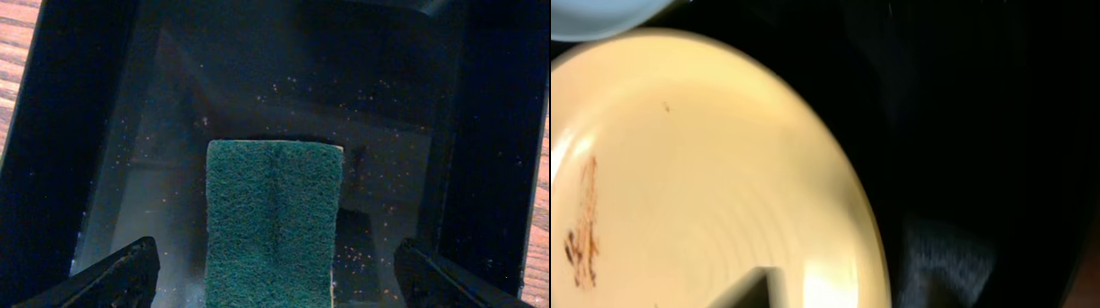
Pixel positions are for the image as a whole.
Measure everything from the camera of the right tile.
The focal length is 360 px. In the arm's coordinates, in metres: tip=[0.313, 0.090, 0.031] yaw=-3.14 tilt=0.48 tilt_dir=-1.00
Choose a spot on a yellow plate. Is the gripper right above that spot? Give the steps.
Yellow plate: pixel (692, 191)
Going straight down, the gripper lands at: (866, 269)
Offset right in the picture ≈ -0.070 m
Offset up in the picture ≈ 0.024 m
Picture right, in the arm's axes = (cos(yaw), sin(yaw)) = (cos(-3.14), sin(-3.14)) = (-1.000, -0.002)
Picture up, in the arm's axes = (-sin(yaw), cos(yaw)) = (0.002, -1.000)
Move = offset right × picture right + offset up × picture up = -0.070 × (-1.000, -0.002) + 0.024 × (0.002, -1.000) = (0.070, -0.024) m
Target = tip + move = (0.313, 0.090) + (0.070, -0.024) = (0.383, 0.066) m
Distance to move = √(0.070² + (-0.024)²) = 0.074 m
Lined up (within 0.02 m)? 0.074 ≥ 0.02, so no
